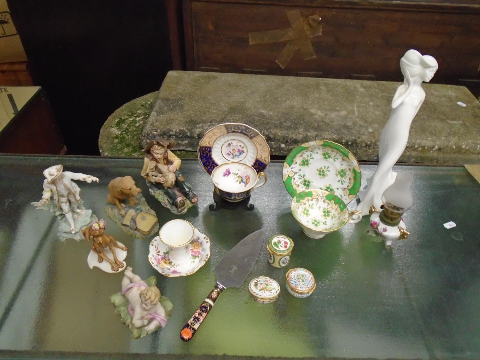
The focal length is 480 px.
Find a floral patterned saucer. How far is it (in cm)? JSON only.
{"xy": [322, 170], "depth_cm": 86.5}
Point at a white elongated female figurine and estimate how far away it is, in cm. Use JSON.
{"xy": [398, 125], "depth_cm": 74.8}
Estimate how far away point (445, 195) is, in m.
0.918
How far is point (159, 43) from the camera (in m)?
1.285
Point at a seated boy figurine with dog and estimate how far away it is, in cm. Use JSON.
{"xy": [167, 176], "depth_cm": 82.4}
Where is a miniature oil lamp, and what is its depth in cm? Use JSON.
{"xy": [392, 211], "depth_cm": 76.4}
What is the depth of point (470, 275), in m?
0.787
